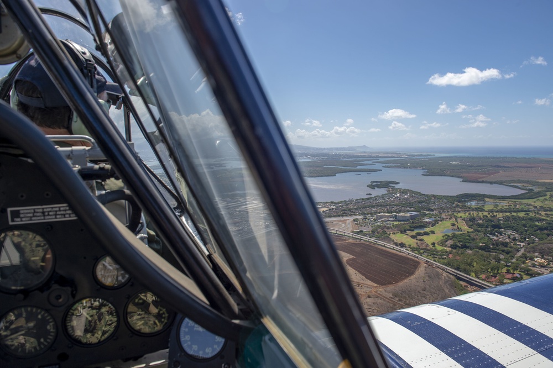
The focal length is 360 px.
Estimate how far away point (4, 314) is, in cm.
66.9
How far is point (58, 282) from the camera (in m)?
0.690
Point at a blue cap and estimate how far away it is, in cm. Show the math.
Location: (50, 87)
Endpoints: (14, 82), (121, 90)
Span in pixels = sqrt((121 - 14)^2 + (90 - 82)^2) = 107 px
True span: about 25.0 cm
Depth = focal length * true span / span in pixels = 360 * 25.0 / 107 = 84.1 cm
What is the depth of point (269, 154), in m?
0.300
